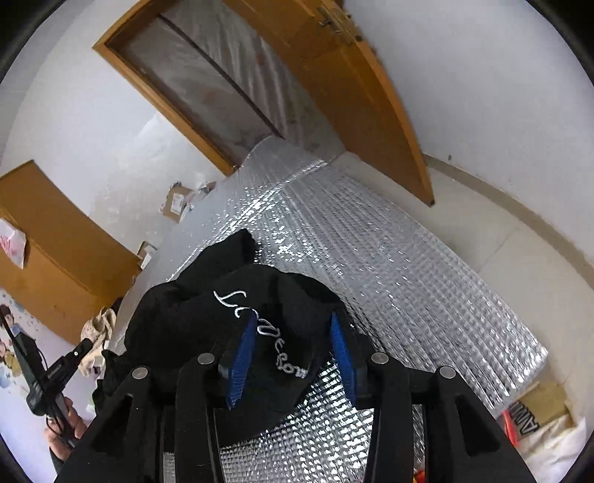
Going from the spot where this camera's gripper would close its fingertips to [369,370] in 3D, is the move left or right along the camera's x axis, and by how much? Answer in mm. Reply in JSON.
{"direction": "right", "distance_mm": 25}

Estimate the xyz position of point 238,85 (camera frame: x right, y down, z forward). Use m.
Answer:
(-0.414, -1.220, 1.278)

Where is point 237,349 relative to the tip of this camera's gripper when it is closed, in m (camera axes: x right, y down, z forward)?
(-0.024, 0.000, -0.047)

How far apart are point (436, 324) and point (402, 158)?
107.8cm

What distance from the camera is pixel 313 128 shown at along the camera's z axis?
163.2cm

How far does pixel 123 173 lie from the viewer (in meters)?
1.145

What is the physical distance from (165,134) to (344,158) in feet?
4.571

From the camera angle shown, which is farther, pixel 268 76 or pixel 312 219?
pixel 268 76

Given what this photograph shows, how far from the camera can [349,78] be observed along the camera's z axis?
0.750 metres

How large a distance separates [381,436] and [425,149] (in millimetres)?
1425

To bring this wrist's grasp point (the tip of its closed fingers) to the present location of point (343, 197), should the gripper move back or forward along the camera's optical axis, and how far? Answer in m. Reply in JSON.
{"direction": "forward", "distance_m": 0.100}

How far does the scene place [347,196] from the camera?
0.741 ft

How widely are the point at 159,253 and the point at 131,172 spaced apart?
0.985 metres

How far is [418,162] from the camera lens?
85.4cm

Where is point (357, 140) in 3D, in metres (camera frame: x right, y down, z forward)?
(0.413, -0.773, 1.374)

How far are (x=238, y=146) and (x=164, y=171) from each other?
591mm

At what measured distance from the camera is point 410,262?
5.63 inches

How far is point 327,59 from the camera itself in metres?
0.735

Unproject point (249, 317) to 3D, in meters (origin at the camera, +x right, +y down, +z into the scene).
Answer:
(-0.022, 0.030, 0.107)

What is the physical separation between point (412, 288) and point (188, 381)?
132 mm

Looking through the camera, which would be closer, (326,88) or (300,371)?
(300,371)

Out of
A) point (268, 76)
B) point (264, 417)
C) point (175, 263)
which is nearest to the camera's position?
point (264, 417)

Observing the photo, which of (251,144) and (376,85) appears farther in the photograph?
(251,144)

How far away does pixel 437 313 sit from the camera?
11.3 cm

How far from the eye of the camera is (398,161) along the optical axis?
3.365 ft

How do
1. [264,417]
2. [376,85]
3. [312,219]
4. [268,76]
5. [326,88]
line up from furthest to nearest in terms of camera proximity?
[268,76]
[326,88]
[376,85]
[312,219]
[264,417]

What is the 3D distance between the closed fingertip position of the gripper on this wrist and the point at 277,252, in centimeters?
12.6
